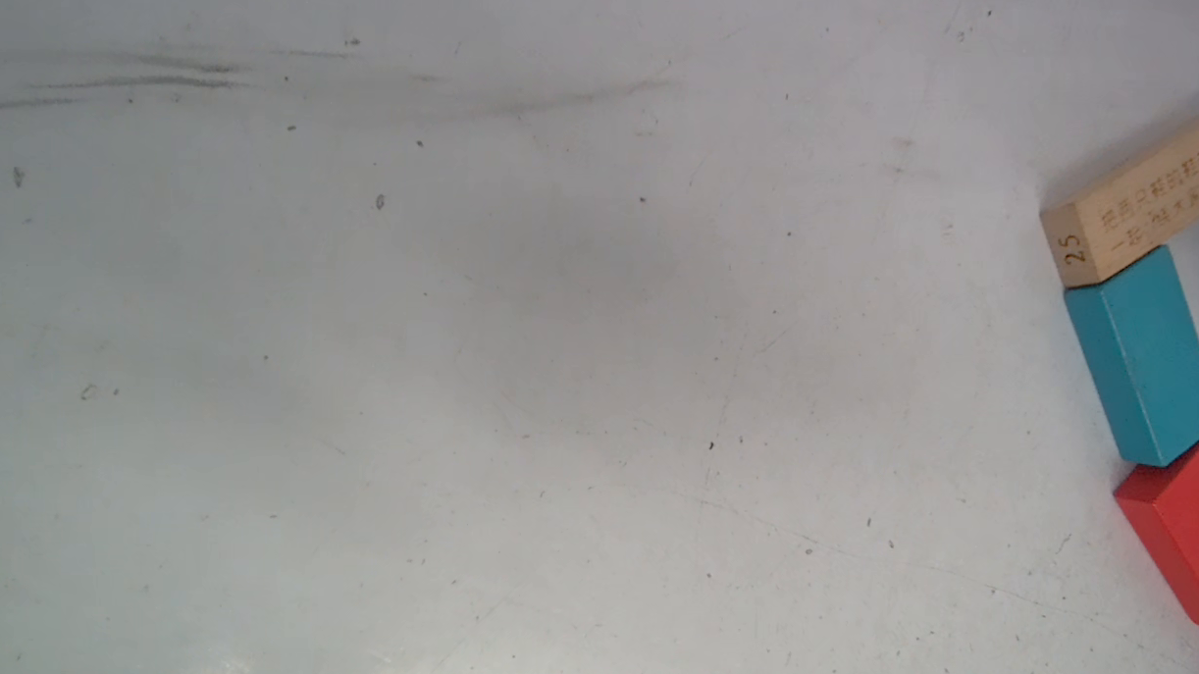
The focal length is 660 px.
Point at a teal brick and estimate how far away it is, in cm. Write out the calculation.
Pixel: (1132, 322)
Edge pixels: (1117, 274), (1181, 453)
Apparent span = √((1181 - 1117)² + (453 - 274)²) = 190 px
True span ≈ 5.9 cm
Distance = focal length × true span / apparent span = 660 × 5.9 / 190 = 20.5 cm
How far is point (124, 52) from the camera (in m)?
0.14
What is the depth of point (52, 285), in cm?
14.3
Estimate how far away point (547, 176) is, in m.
0.17
